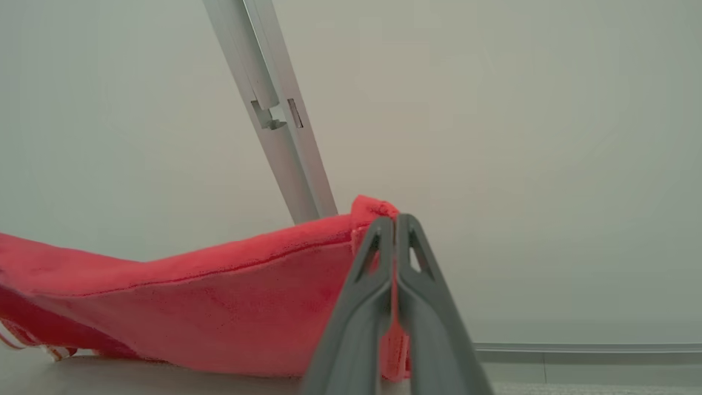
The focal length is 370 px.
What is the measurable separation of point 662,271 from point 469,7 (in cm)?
39.8

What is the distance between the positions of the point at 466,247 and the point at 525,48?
25.0 centimetres

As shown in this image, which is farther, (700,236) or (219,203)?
(219,203)

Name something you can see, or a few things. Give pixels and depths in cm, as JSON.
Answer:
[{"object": "pale slotted metal post", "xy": [263, 82], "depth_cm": 42.3}]

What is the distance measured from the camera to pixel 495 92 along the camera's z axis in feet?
1.187

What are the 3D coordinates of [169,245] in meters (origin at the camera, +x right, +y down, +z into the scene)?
(-0.297, 0.080, 0.624)

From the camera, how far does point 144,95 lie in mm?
481

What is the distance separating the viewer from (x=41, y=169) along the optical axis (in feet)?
1.958

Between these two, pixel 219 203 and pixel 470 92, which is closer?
pixel 470 92

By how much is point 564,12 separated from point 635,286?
1.173 feet

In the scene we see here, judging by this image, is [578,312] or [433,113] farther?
[578,312]

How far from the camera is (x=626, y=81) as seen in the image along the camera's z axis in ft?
1.067

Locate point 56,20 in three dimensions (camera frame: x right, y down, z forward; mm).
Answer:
(-352, -213, 453)

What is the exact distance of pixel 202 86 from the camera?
453 millimetres

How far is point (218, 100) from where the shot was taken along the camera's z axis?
45.8 cm

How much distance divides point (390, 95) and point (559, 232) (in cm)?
26.4

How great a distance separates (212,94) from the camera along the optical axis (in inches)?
17.92

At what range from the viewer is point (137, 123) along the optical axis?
50.6cm
